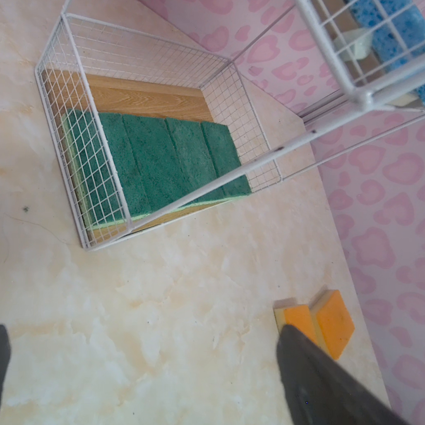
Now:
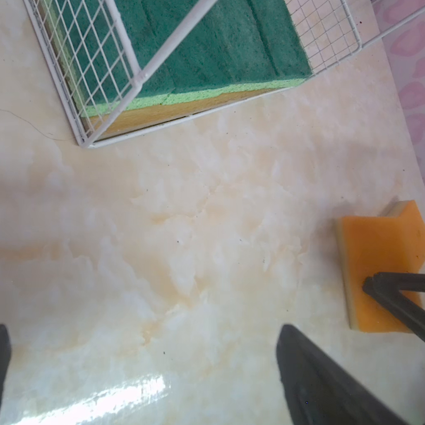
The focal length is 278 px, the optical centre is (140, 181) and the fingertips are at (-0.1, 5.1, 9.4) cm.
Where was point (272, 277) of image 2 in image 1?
[220, 354]
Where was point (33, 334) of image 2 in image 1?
[41, 392]
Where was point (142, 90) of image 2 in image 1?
[129, 214]
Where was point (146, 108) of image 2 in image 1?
[130, 222]
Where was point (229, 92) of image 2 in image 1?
[190, 207]
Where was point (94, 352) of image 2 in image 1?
[83, 409]
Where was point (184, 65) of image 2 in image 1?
[158, 193]
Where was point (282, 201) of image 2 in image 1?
[229, 290]
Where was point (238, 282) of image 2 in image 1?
[193, 357]
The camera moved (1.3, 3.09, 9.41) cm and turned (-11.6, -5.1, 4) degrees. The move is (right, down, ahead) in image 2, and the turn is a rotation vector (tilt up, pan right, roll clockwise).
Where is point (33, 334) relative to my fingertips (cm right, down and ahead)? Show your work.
Same point in image 1: (41, 392)
Lens distortion: small
Corrected for the turn = (41, 392) rotated by (11.6, 5.1, -4) degrees = (89, 315)
Shift in x = 89 - 33 = 56 px
Pixels from centre = 89 - 140 = -51 px
Depth = (focal length · move right - pixels from centre · move ahead) / shift = (278 · 1.3 - (-51) · 9.41) / 56 = (361.4 - (-479.91)) / 56 = 841.31 / 56 = 15.0 cm
Right of the camera ≈ -5.8 cm
Down from the camera ≈ 7.7 cm
Offset = (right, down, depth) - fingertips = (-5.8, 7.7, 15.0) - (-0.1, 5.1, 9.4) = (-5.7, 2.6, 5.6) cm
Between the fingers? no
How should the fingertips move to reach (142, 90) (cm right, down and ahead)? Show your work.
Same point in image 1: (129, 214)
Lens distortion: small, but non-square pixels can throw off triangulation
Estimated depth ≈ 19.1 cm
Right of the camera ≈ 0.2 cm
Down from the camera ≈ -5.8 cm
Offset = (right, down, depth) - fingertips = (0.2, -5.8, 19.1) - (-0.1, 5.1, 9.4) = (0.3, -10.9, 9.7) cm
Between the fingers? no
